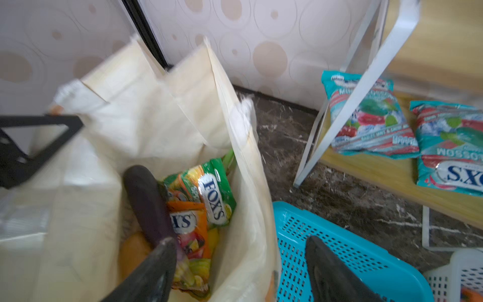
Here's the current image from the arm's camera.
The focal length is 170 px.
1. Should the gripper head right in the camera's view if it wants to get sideways closer to the green packet at pixel (200, 185)?
no
2. Taking the gripper as zero, is the green packet at pixel (200, 185)'s sideways error toward the camera's left or right?
left
